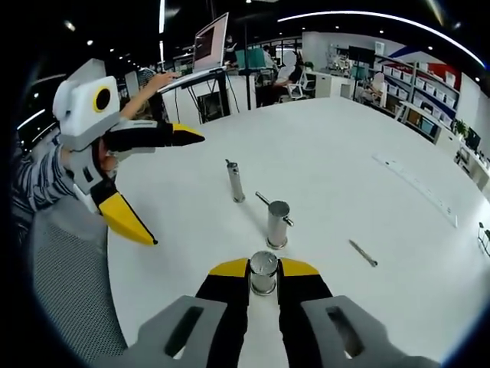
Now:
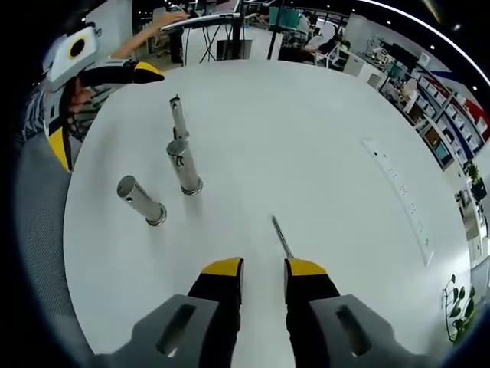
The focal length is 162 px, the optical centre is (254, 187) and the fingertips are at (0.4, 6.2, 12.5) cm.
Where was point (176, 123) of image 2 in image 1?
[232, 186]
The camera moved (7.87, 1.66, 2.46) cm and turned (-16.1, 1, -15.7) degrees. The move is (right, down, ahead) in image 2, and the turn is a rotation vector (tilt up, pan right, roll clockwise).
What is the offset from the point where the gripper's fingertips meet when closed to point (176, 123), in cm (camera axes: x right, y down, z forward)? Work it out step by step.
In image 1: (232, 186)
Lens distortion: too large to triangulate
Estimated depth ≈ 18.1 cm
Right of the camera ≈ -10.2 cm
Down from the camera ≈ -8.3 cm
From the fingertips = (right, down, depth) - fingertips = (-10.2, -8.3, 18.1) - (0.4, 6.2, 12.5) = (-10.6, -14.5, 5.6) cm
Is that point where the fingertips would close? no
